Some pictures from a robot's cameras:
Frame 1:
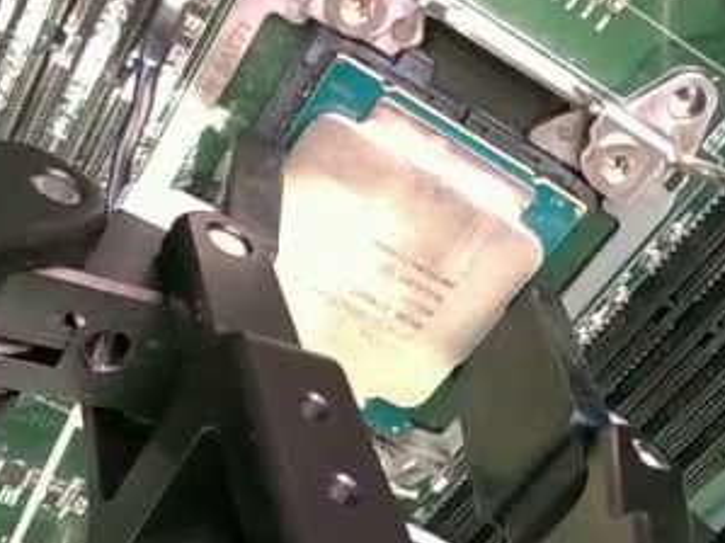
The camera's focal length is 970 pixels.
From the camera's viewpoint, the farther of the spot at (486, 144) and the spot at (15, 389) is the spot at (486, 144).
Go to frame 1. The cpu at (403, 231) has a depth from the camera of 14.6cm.
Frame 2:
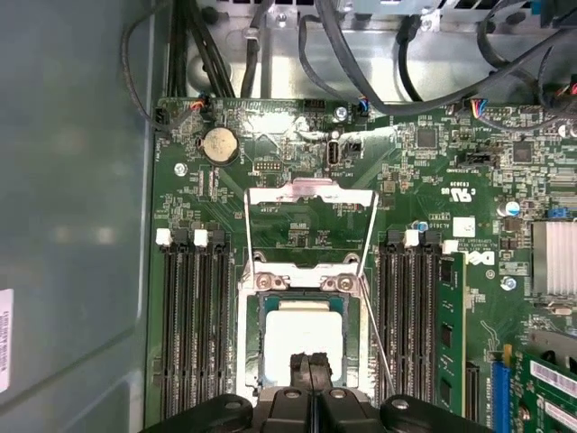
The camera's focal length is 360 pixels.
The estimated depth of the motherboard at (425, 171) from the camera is 21.3cm.
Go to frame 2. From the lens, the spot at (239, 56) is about 23.3cm away.
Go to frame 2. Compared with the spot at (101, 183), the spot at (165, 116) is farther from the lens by 4.6cm.
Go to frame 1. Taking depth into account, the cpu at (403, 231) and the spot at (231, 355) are 6.3cm apart.
